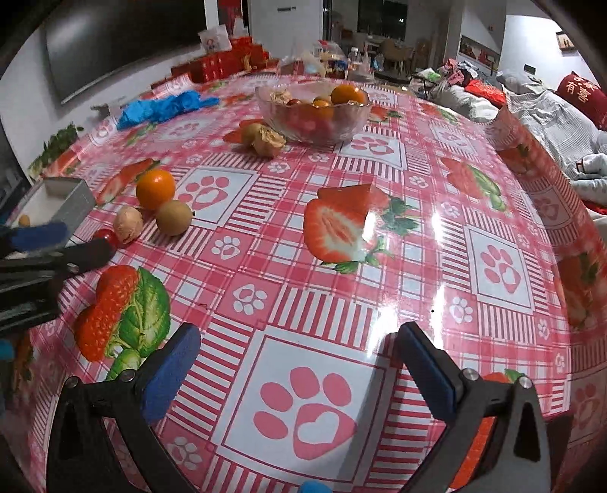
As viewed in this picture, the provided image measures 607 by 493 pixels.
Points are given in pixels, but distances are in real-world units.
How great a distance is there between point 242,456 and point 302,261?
4.48 inches

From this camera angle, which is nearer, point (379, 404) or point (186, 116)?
point (379, 404)

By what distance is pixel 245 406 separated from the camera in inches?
3.65

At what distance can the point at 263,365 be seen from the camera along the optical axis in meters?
0.105

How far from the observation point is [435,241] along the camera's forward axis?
0.148 meters

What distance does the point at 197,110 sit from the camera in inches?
12.49

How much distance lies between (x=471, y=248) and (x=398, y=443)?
14.6 cm

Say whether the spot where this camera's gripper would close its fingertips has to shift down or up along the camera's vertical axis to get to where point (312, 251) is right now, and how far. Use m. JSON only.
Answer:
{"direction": "up", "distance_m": 0.041}

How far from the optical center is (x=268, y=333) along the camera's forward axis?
115 millimetres

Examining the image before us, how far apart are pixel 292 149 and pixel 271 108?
0.048m

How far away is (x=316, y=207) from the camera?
0.166 metres

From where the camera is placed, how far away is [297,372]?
103mm

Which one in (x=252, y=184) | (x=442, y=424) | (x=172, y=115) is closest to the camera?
(x=442, y=424)

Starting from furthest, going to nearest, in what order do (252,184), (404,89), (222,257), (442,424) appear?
(404,89)
(252,184)
(222,257)
(442,424)

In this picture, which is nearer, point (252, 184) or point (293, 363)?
point (293, 363)

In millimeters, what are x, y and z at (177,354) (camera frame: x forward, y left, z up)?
(82, 50, -40)

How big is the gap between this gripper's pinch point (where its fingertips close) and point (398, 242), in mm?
84

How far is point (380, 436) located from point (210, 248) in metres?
0.148

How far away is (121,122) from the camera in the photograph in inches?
12.11

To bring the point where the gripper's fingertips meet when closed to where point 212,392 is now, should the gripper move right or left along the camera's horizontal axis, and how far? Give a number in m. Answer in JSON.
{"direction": "left", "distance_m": 0.043}

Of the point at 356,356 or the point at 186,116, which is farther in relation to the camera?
the point at 186,116

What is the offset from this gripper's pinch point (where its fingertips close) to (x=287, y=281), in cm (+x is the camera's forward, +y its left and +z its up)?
(0.3, 0.7, 2.4)

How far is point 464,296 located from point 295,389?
0.390 ft

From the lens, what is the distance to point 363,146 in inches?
8.70

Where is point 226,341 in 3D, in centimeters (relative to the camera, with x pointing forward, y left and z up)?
(11.2, 3.7, -4.2)

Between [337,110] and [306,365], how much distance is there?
0.200 metres

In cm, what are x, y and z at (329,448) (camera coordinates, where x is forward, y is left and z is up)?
(8.1, -1.5, -8.7)
